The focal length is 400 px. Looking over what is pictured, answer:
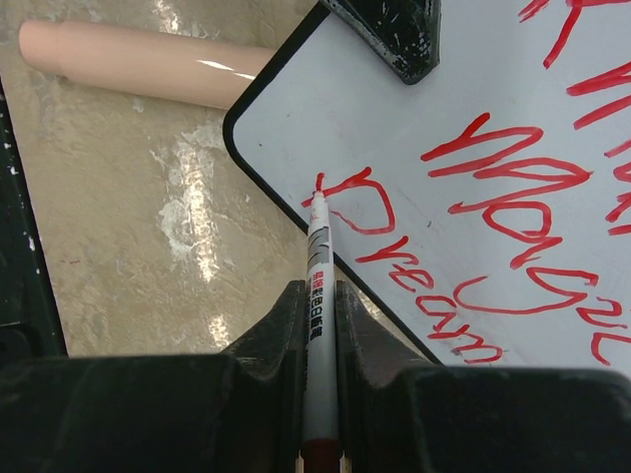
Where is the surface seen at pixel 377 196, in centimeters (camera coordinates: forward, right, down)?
(18.1, 2.8, -1.8)

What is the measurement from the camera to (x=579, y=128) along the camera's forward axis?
0.432ft

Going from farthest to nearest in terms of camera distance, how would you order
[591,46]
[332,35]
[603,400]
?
[332,35]
[591,46]
[603,400]

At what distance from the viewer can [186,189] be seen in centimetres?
23.6

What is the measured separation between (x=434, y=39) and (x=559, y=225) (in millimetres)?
89

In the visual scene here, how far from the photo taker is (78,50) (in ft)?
0.651

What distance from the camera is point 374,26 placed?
0.436 feet

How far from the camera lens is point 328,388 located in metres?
0.097

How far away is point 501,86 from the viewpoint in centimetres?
13.4

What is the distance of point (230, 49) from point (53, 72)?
0.094m

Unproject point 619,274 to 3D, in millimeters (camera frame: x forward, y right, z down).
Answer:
(158, 126, 16)

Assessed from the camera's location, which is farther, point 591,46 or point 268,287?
point 268,287

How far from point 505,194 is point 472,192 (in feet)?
0.042

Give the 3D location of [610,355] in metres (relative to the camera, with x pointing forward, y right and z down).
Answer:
(0.186, 0.144, 0.058)

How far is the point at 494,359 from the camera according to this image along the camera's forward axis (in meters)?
0.220

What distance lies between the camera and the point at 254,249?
242mm

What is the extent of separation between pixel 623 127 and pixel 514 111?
34 mm

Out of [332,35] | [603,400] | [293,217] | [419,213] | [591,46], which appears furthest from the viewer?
[293,217]

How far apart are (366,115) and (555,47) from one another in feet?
0.221

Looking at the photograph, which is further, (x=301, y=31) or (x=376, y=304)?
(x=376, y=304)

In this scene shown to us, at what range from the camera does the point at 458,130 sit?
14.8 centimetres

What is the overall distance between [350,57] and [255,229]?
12.3 centimetres

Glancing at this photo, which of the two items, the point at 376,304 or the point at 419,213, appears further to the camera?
the point at 376,304
